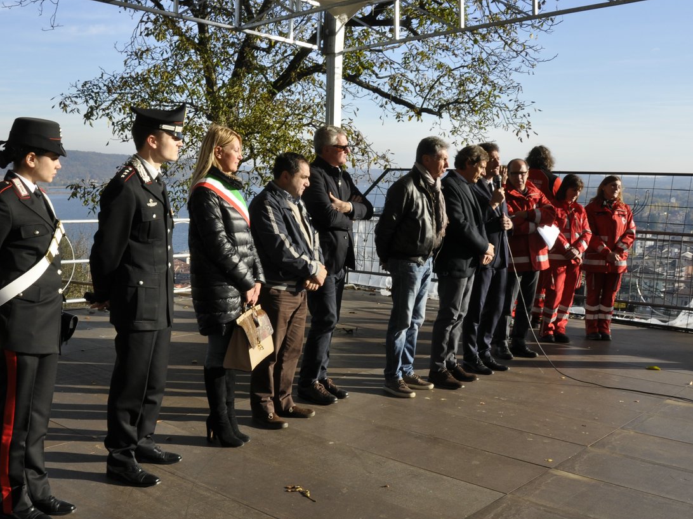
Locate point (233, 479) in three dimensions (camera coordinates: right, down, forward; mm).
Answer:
(-639, 1252, 4523)

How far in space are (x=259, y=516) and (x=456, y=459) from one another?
5.07 feet

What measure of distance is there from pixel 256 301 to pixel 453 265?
2.31 metres

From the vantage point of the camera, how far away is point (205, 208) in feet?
15.8

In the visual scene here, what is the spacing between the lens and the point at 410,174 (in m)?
6.59

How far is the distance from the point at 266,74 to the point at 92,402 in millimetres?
10503

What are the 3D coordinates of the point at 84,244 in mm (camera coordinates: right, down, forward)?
(-4909, -278, 14863)

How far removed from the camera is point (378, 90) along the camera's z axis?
55.9 ft

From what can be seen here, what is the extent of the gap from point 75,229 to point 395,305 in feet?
26.7

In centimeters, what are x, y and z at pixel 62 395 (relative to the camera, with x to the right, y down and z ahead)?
(-224, 107, 620)

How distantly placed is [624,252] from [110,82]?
9.09 metres

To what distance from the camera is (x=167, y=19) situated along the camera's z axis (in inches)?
528

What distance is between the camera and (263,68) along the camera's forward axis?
50.4ft

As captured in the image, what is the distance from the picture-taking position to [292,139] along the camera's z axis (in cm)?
1407

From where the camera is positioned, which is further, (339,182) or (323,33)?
(323,33)

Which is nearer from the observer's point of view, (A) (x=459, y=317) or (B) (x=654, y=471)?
(B) (x=654, y=471)

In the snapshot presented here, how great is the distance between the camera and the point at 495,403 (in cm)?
646

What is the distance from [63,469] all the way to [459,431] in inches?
105

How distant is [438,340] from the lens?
6.94m

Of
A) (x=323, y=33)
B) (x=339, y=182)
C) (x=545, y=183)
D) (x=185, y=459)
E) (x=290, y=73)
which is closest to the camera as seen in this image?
(x=185, y=459)

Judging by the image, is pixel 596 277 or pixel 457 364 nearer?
pixel 457 364

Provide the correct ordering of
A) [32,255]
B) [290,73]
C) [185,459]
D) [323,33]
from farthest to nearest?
1. [290,73]
2. [323,33]
3. [185,459]
4. [32,255]

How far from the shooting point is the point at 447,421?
19.3 ft
